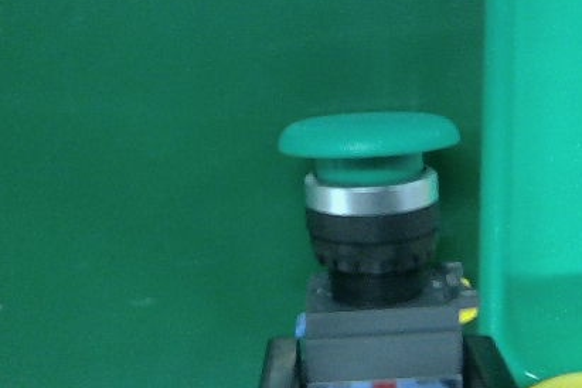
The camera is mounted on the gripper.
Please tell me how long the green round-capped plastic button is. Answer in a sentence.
The length of the green round-capped plastic button is about 3.7 cm.
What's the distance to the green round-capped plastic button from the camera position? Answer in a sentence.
Judging by eye, the green round-capped plastic button is 13.6 cm from the camera.
